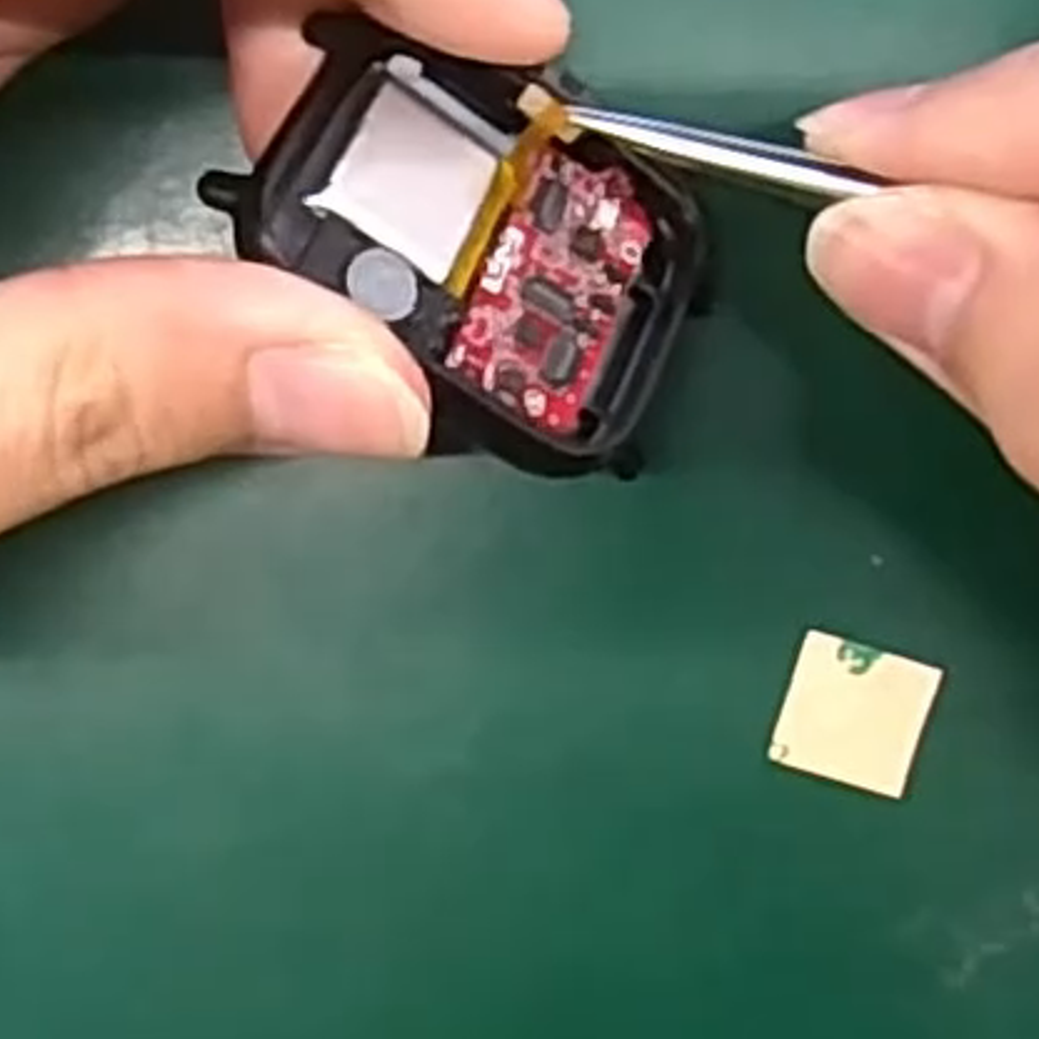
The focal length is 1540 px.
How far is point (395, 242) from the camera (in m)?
0.150
